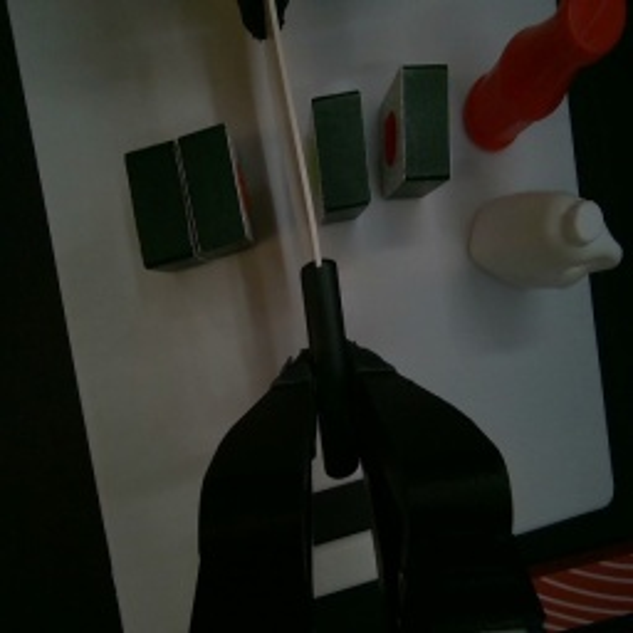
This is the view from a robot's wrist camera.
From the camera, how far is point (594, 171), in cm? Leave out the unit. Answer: 22.7
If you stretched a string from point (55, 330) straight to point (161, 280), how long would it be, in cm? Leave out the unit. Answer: 6.0
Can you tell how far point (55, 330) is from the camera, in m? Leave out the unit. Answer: 0.207
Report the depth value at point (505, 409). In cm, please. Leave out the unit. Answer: 22.4
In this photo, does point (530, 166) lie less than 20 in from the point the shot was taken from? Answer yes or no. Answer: Yes.
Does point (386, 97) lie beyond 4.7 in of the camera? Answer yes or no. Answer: Yes.
